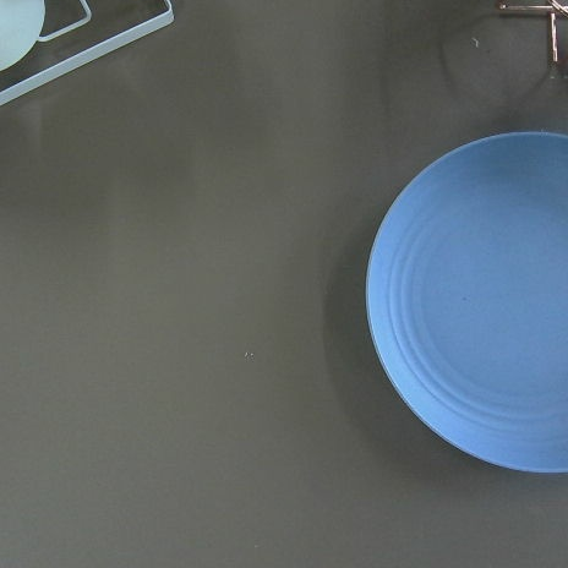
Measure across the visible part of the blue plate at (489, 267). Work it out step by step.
Actual size ≈ 21.6 cm
Edge pixels: (487, 138), (487, 460)
Size in pixels = 460 − 138 = 322 px
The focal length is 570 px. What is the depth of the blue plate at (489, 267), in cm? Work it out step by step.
Distance = focal length × actual size ÷ size in pixels = 570 × 21.6 ÷ 322 = 38.2 cm
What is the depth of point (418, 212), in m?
0.399
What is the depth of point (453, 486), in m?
0.391
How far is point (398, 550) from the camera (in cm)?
38.8
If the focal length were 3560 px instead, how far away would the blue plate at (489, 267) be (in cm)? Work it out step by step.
Distance = focal length × actual size ÷ size in pixels = 3560 × 21.6 ÷ 322 = 238.8 cm
